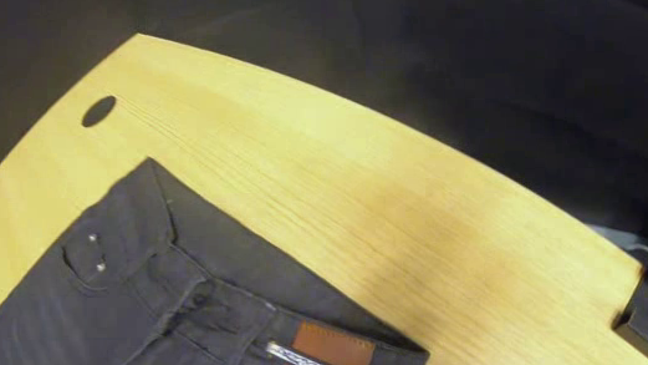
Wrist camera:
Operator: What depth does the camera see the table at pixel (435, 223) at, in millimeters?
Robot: 268 millimeters
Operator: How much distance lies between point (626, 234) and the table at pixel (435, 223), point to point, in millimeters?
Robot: 1090 millimeters
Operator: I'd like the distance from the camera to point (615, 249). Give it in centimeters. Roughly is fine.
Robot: 22 centimeters
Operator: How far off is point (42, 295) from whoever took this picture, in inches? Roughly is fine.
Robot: 12 inches
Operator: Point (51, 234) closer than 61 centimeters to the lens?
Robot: yes
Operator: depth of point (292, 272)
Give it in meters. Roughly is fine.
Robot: 0.27 meters
